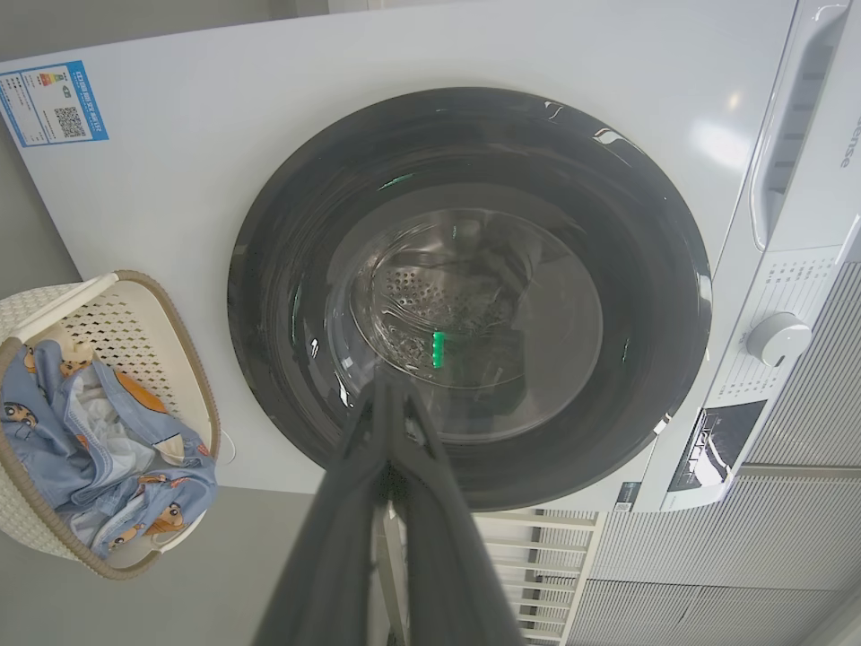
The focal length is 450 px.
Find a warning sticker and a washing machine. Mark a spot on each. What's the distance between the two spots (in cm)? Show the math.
Warning sticker: pixel (47, 100), depth: about 40.1 cm
Washing machine: pixel (514, 200), depth: about 40.1 cm
Difference in the image plane: about 43.7 cm
Depth difference = 40.1 - 40.1 = 0.0 cm
Distance = sqrt(difference in the image plane^2 + depth difference^2) = sqrt(43.7^2 + 0.0^2) = 43.7 cm
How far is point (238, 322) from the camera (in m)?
0.467
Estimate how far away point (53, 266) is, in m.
0.498
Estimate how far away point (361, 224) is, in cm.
42.6
